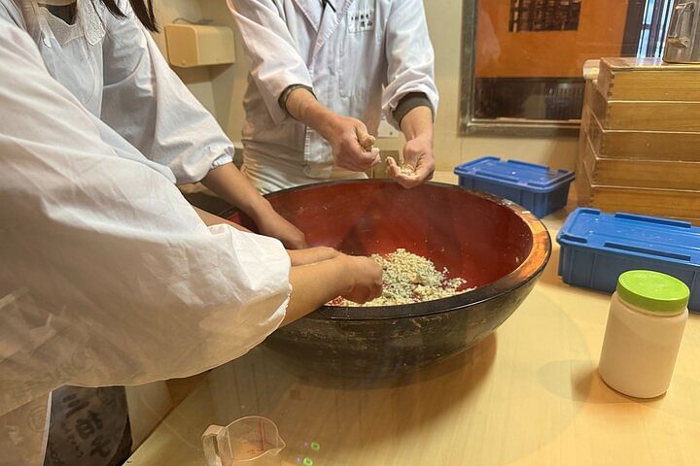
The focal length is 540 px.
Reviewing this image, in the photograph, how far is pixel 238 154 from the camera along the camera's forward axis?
6.20 ft

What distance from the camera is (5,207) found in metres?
0.40

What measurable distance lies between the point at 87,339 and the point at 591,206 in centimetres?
106

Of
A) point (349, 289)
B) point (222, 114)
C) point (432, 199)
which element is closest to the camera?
point (349, 289)

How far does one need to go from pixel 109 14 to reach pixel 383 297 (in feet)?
1.86

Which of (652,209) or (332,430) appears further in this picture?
(652,209)

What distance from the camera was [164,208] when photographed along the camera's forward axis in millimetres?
448

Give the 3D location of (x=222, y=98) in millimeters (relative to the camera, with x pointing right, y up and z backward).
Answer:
(-461, 485, -1949)

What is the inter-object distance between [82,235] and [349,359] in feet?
1.10

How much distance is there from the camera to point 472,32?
5.25ft

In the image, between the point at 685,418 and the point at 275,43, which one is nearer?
the point at 685,418

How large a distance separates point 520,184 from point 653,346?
0.65 m

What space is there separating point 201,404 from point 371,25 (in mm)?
892

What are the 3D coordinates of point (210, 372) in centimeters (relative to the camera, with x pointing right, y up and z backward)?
(-20, -20, -76)

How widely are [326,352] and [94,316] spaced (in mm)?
269

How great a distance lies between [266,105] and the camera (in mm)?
1200

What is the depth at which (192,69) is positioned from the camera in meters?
1.82

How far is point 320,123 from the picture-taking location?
3.46ft

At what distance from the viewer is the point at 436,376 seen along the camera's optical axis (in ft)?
2.41

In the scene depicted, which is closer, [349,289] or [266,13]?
[349,289]

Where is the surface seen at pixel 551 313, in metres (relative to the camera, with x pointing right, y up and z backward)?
(0.33, -0.13, -0.89)

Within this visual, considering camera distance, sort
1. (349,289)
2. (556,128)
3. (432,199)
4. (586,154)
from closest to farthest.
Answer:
(349,289), (432,199), (586,154), (556,128)

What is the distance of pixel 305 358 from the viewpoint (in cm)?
66
